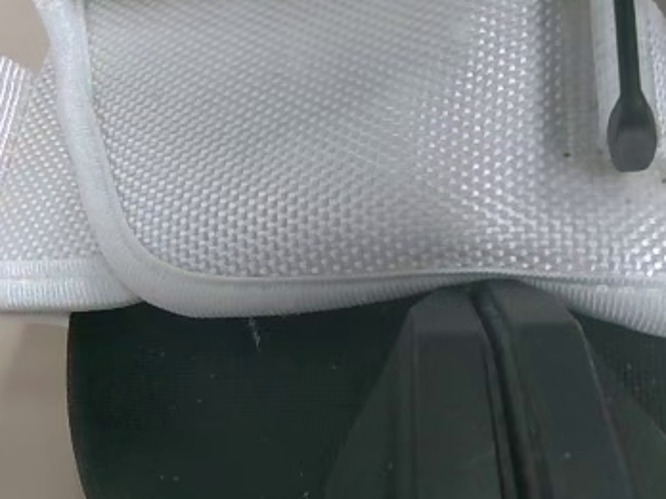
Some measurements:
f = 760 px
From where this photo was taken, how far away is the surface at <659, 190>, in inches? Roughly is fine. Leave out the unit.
3

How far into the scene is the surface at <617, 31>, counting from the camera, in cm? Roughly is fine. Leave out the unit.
9

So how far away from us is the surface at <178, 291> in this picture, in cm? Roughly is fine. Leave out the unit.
10

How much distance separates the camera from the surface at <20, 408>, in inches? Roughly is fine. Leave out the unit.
6

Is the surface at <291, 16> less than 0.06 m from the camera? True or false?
false

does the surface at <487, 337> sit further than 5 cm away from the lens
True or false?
true

